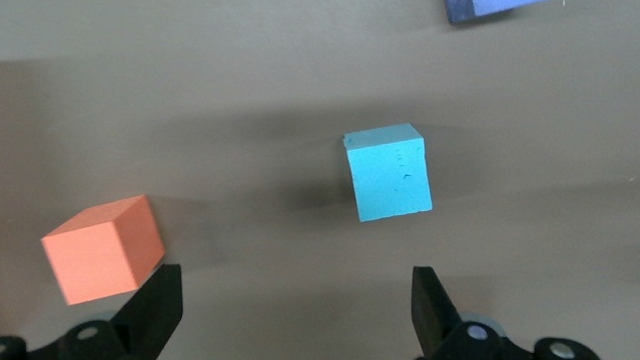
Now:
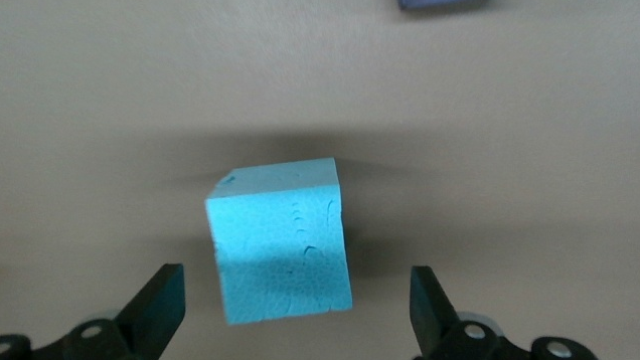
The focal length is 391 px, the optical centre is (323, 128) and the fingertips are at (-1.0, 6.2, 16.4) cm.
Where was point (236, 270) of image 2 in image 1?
[365, 189]
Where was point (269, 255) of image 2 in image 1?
[383, 181]
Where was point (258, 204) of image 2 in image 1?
[376, 151]
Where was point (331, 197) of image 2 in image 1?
[418, 145]
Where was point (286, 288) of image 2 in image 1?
[394, 199]
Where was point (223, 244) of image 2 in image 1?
[357, 176]
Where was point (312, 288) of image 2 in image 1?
[408, 198]
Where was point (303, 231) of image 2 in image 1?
[403, 166]
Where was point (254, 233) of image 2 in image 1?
[374, 168]
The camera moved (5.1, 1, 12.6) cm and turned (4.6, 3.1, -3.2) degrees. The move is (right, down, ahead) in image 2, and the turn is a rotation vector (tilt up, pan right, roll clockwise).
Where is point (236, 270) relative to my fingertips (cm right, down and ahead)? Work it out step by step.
Match in image 1: (365, 189)
Lens distortion: small
Corrected for the turn = (365, 189) rotated by (-4.6, -3.1, 3.2) degrees = (340, 223)
Shift in x = 340 - 236 = 104 px
Pixels from centre = 340 - 323 = 17 px
Depth = (focal length × move right - pixels from centre × move ahead) / shift = (391 × 5.1 - 17 × 12.6) / 104 = (1994.1 - 214.2) / 104 = 1779.9 / 104 = 17.1 cm
Right of the camera = (x - centre x) × depth / focal length = (236 - 323) × 17.1 / 391 = -3.8 cm
Down from the camera = (y - centre y) × depth / focal length = (270 - 128) × 17.1 / 391 = 6.2 cm
Offset = (right, down, depth) - fingertips = (-3.8, 6.2, 17.1) - (-1.0, 6.2, 16.4) = (-2.8, 0.0, 0.7) cm
Would closing now pinch that exact spot? maybe
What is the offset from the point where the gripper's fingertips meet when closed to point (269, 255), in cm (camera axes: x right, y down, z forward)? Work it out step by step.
Match in image 1: (383, 181)
Lens distortion: small
Corrected for the turn = (383, 181) rotated by (-4.6, -3.1, 3.2) degrees = (358, 216)
Shift in x = 358 - 269 = 89 px
Pixels from centre = 358 - 323 = 35 px
Depth = (focal length × move right - pixels from centre × move ahead) / shift = (391 × 5.1 - 35 × 12.6) / 89 = (1994.1 - 441) / 89 = 1553.1 / 89 = 17.5 cm
Right of the camera = (x - centre x) × depth / focal length = (269 - 323) × 17.5 / 391 = -2.4 cm
Down from the camera = (y - centre y) × depth / focal length = (255 - 128) × 17.5 / 391 = 5.7 cm
Offset = (right, down, depth) - fingertips = (-2.4, 5.7, 17.5) - (-1.0, 6.2, 16.4) = (-1.4, -0.5, 1.1) cm
Would closing now pinch that exact spot? maybe
